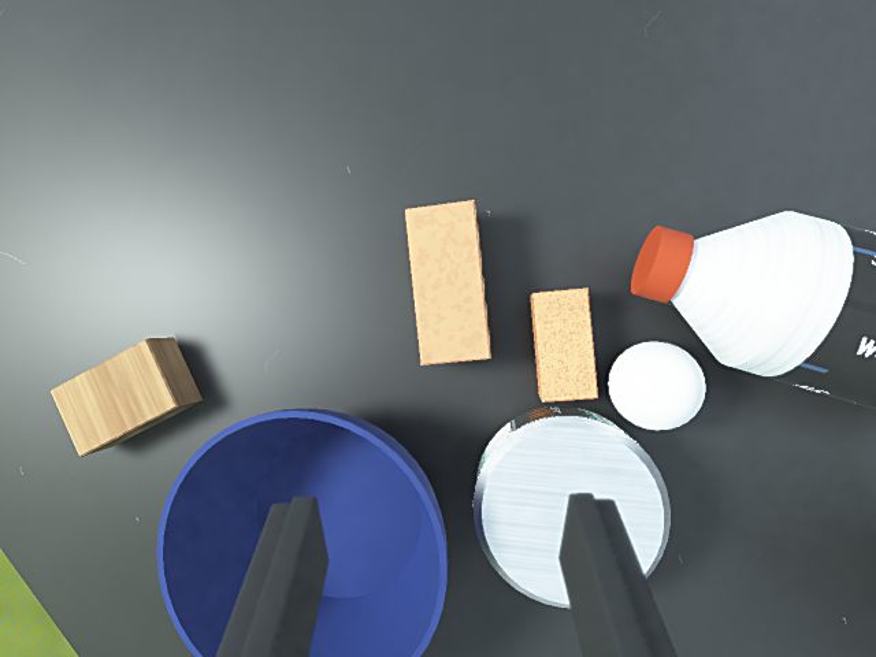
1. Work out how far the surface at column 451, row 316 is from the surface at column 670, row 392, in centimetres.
9.7 cm.
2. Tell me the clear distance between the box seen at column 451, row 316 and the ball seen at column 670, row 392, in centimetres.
5.5 cm.
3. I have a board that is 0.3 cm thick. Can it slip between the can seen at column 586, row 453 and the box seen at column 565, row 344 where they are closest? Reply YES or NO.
YES.
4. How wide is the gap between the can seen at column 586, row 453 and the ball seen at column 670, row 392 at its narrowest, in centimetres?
0.5 cm.
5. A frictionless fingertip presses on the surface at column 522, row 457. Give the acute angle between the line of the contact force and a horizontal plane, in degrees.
90 degrees.
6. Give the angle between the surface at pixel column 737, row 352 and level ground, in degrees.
71 degrees.
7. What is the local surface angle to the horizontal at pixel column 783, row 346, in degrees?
42 degrees.
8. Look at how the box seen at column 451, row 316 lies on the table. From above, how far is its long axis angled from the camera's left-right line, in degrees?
84 degrees.
